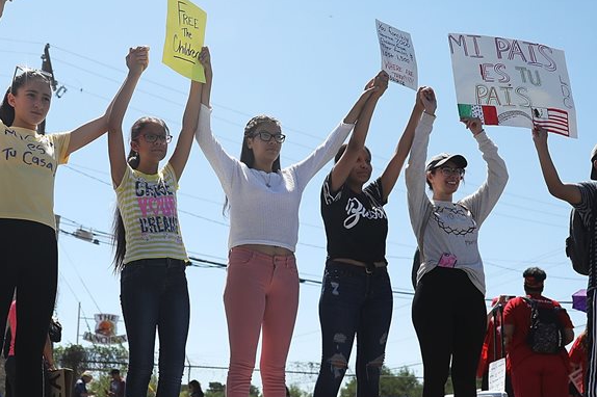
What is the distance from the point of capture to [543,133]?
652 cm

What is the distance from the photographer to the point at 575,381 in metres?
10.1

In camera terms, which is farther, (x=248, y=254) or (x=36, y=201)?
(x=248, y=254)

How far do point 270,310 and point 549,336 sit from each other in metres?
3.51

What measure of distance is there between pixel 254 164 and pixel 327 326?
1.08 m

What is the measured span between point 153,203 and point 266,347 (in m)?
1.07

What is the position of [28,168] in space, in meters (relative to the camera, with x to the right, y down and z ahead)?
(-1.28, -0.14, 4.22)

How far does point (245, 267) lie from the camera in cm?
505

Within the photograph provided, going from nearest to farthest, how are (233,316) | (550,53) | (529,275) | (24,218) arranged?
1. (24,218)
2. (233,316)
3. (550,53)
4. (529,275)

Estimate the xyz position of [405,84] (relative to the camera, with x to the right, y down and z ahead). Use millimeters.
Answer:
(743, -798, 6436)

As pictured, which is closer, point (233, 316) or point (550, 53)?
point (233, 316)

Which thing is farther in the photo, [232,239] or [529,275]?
[529,275]

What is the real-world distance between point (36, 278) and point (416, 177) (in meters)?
2.62

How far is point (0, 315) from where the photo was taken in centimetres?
398

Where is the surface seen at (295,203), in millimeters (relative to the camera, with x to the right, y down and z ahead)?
(-19, 29, 5397)

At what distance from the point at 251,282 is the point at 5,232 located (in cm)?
147

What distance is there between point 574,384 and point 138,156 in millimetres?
6652

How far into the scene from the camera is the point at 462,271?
18.7 feet

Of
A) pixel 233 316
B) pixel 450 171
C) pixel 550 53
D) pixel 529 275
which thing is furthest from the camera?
pixel 529 275

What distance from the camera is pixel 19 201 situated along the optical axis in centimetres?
412

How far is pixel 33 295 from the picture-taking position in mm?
4111

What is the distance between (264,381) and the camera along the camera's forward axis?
5.23 m

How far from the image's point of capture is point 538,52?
7185mm
